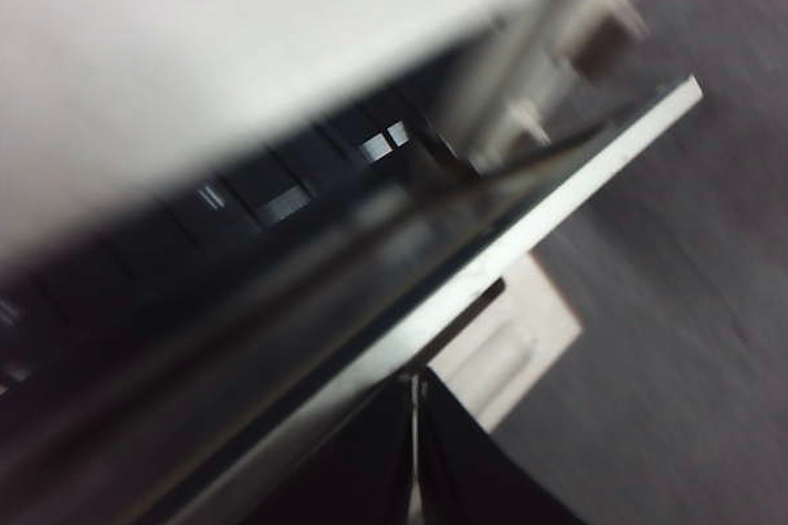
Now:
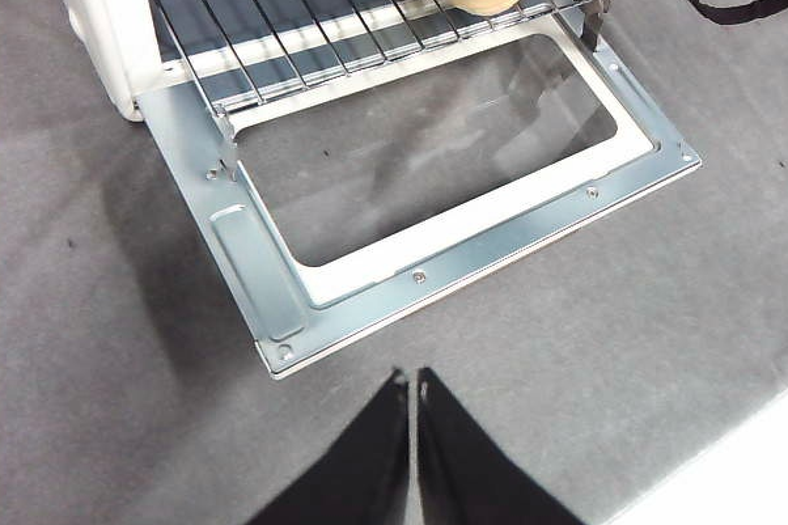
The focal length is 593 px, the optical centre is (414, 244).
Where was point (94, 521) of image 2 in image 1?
out of view
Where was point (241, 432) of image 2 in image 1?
out of view
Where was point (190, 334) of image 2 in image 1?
out of view
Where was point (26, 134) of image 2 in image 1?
out of view
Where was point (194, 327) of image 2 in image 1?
out of view
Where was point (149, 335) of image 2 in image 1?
out of view
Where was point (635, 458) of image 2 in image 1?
out of view
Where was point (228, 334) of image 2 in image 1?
out of view
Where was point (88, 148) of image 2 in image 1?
out of view
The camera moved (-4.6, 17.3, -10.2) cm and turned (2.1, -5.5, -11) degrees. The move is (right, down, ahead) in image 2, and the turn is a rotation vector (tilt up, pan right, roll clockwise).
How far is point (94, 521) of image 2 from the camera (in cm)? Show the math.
Match in image 1: out of view, so can't triangulate
Depth ≈ 26.0 cm
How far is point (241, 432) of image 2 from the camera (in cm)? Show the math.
Match in image 1: out of view, so can't triangulate
Depth ≈ 28.8 cm
